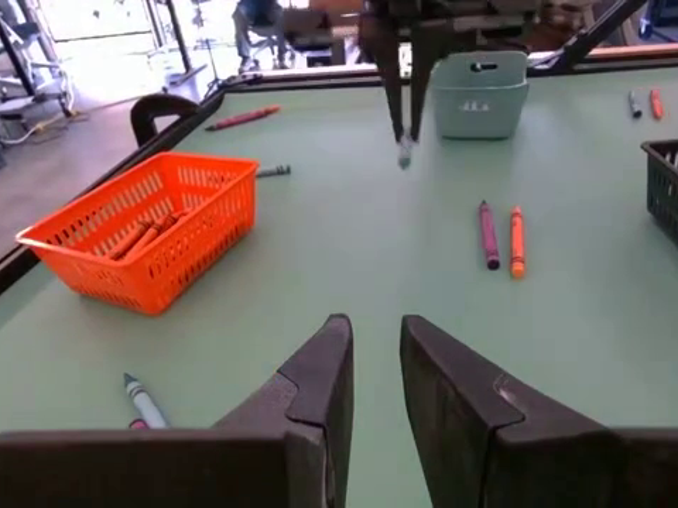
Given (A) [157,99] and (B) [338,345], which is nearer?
(B) [338,345]

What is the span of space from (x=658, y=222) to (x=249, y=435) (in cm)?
41.9

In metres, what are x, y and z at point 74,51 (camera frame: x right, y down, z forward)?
(-2.151, -1.645, 3.661)

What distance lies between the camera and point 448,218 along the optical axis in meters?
0.41

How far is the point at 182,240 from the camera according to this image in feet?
1.12

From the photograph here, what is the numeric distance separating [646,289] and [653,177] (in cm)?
10.2

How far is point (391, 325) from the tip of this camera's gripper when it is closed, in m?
0.20

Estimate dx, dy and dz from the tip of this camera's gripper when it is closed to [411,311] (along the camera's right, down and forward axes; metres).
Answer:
(0.041, 0.020, 0.208)

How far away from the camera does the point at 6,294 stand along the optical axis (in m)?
0.39

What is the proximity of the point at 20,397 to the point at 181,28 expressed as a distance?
3.69m

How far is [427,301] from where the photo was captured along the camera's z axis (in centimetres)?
32.4

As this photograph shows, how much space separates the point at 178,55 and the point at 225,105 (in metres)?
3.36

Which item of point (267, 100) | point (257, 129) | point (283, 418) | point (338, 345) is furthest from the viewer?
point (267, 100)

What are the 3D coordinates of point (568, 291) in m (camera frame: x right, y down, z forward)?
(0.159, 0.026, 0.317)

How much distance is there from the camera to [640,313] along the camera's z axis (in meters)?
0.29

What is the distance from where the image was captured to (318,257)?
0.38 m

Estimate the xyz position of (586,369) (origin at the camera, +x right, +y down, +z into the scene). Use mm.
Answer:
(142, 66, 262)

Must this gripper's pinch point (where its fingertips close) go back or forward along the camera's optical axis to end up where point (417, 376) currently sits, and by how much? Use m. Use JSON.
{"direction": "back", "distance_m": 0.021}

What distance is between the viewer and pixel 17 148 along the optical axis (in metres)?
3.40

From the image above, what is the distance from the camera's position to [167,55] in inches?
145.44

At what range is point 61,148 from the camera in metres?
3.28

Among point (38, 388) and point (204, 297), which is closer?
point (38, 388)

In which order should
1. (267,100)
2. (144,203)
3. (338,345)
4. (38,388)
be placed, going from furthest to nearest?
(267,100), (144,203), (38,388), (338,345)

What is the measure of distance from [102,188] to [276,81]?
50.8 centimetres

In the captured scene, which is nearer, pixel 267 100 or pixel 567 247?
pixel 567 247

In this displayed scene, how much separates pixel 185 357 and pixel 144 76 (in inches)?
158.32

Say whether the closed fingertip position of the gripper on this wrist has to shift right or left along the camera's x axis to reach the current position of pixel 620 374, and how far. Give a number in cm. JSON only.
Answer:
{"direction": "right", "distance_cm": 15.0}
